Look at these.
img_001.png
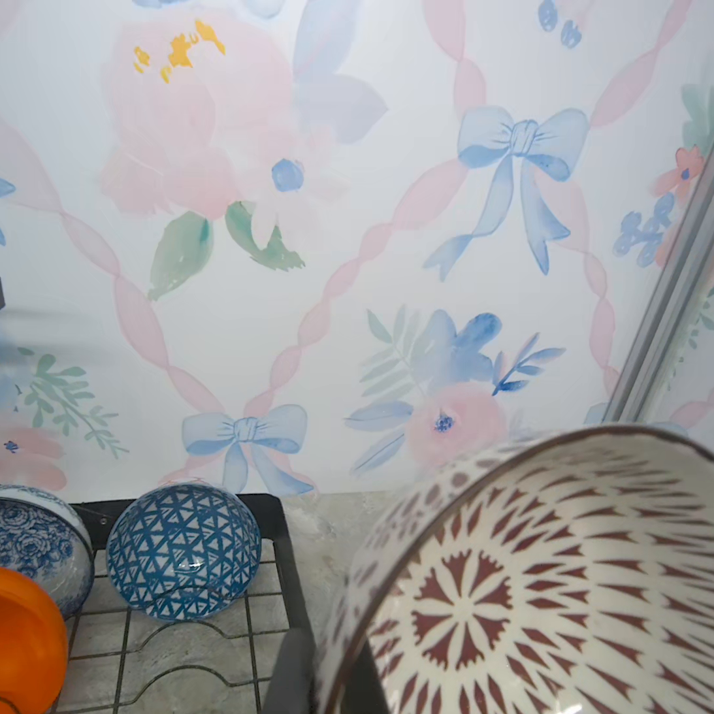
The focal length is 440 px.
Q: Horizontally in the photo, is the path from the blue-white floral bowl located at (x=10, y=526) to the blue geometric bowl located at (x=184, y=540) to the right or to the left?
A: right
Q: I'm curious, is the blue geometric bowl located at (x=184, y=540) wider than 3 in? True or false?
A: True
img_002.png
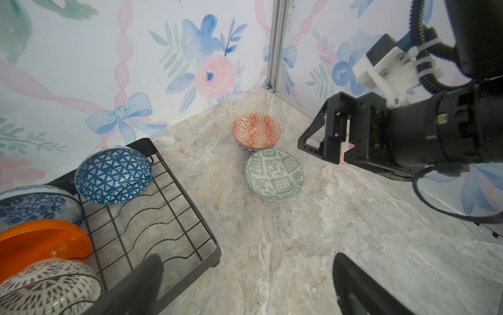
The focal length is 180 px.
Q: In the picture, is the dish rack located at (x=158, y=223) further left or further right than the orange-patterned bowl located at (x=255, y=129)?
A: left
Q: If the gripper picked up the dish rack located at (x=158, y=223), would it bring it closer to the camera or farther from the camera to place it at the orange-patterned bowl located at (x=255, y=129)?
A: farther
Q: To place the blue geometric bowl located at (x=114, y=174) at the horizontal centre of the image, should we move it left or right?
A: right
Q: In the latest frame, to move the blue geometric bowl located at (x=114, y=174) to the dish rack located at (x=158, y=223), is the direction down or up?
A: down
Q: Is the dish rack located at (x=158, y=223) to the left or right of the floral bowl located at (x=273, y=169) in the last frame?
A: left
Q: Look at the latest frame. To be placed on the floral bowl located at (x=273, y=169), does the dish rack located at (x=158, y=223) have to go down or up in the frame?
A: up
